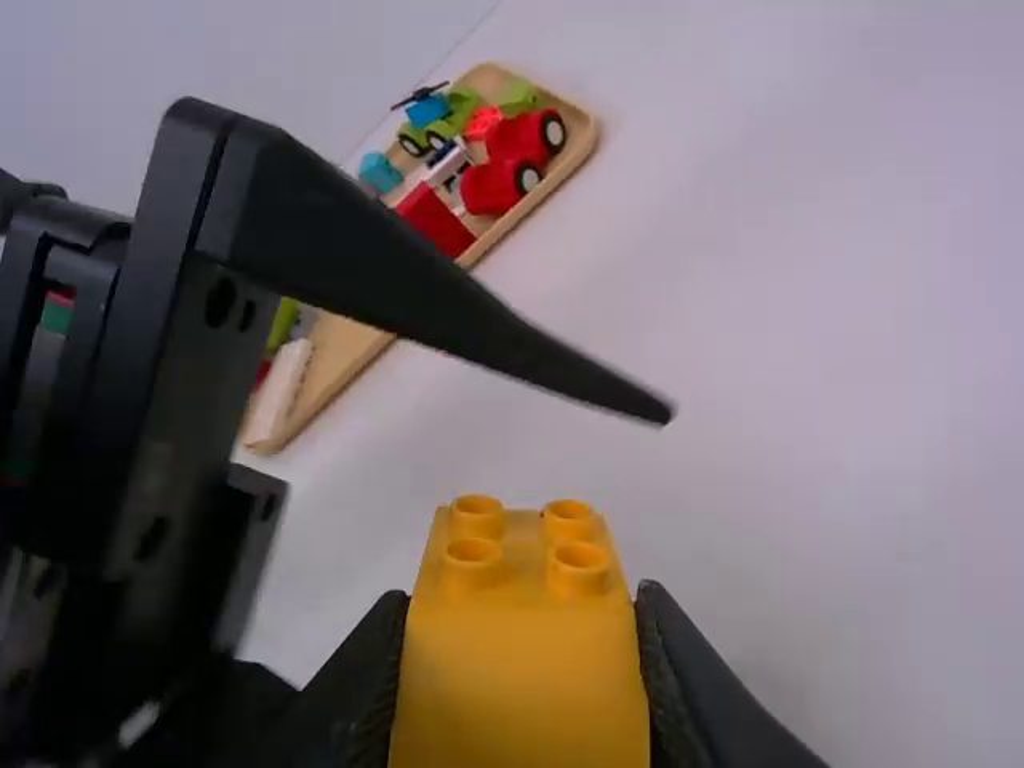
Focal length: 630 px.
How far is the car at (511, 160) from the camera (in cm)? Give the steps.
True span ≈ 9.3 cm
Edge pixels: (474, 213), (548, 109)
Span in the image = √((548 - 474)² + (213 - 109)²) = 128 px
Depth = focal length × true span / span in the image = 630 × 9.3 / 128 = 45.8 cm
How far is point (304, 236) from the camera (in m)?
0.085
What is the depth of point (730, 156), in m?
0.368
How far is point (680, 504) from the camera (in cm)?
27.4
